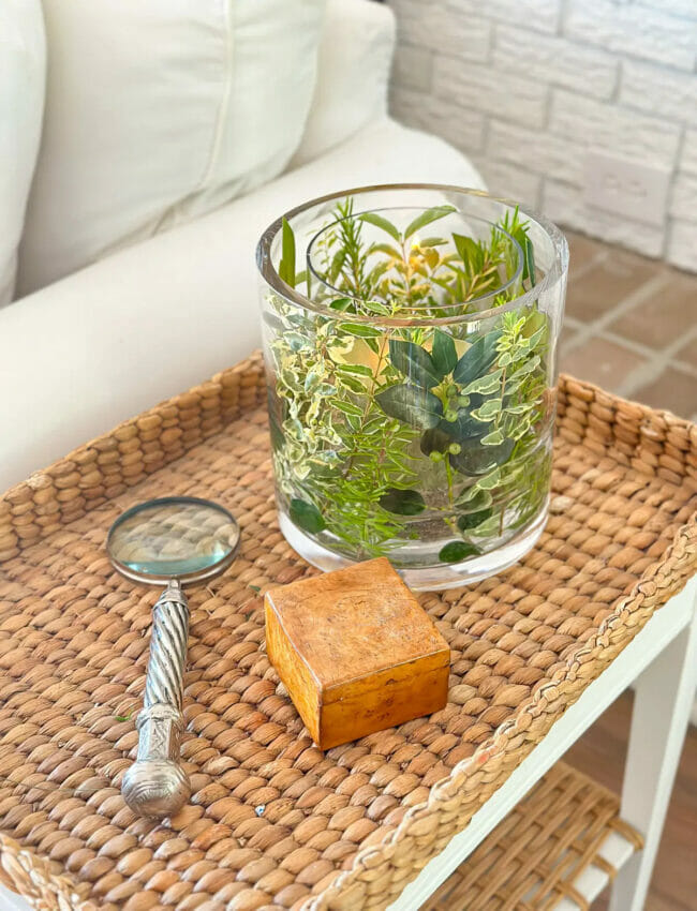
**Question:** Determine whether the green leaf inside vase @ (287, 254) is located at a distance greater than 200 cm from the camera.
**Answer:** No.

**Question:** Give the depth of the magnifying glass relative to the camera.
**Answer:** About 100.9 cm.

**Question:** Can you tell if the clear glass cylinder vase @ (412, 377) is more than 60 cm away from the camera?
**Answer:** Yes.

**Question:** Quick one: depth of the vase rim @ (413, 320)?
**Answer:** About 88.4 cm.

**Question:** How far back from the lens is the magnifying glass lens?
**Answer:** About 102.7 cm.

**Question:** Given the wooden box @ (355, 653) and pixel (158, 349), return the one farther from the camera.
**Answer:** Pixel (158, 349).

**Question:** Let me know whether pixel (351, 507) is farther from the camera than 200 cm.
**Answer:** No.

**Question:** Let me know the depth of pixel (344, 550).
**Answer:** About 99.4 cm.

